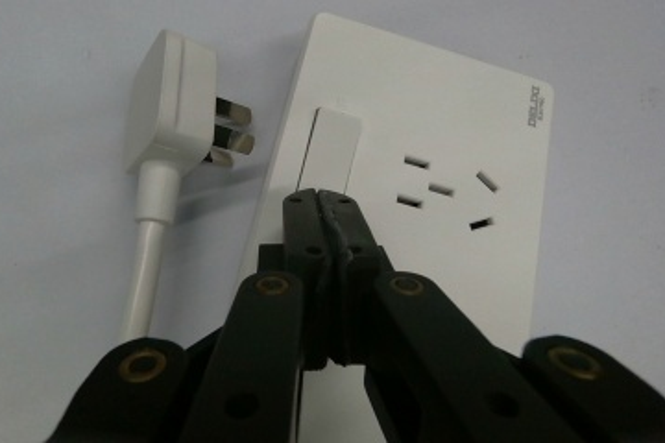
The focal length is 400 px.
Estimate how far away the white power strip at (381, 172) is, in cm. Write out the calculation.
Actual span ≈ 8.5 cm
Edge pixels: (277, 143), (540, 217)
Span in pixels = sqrt((540 - 277)^2 + (217 - 143)^2) = 273 px
Depth = focal length * actual span / span in pixels = 400 * 8.5 / 273 = 12.5 cm
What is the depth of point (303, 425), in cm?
9.5
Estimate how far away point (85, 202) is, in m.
0.132
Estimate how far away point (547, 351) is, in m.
0.060
